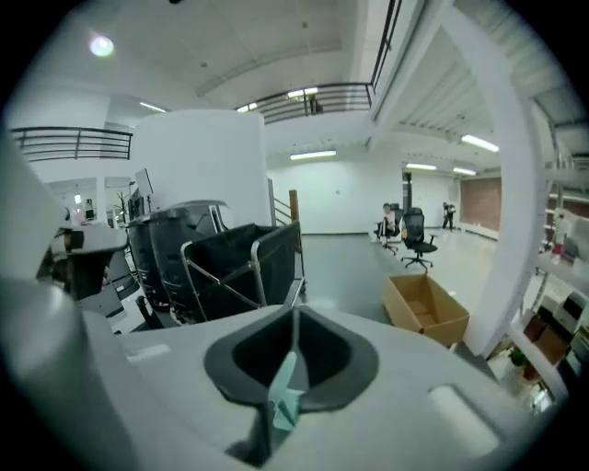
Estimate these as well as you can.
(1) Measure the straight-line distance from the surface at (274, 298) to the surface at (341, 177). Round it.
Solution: 3.8 m
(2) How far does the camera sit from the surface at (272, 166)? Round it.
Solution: 4.0 m
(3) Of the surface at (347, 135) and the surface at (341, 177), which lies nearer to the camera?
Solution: the surface at (347, 135)
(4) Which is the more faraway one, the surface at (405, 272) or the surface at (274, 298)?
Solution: the surface at (405, 272)
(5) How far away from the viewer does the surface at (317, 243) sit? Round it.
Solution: 3.3 m
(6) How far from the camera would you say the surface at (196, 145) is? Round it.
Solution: 1.3 m
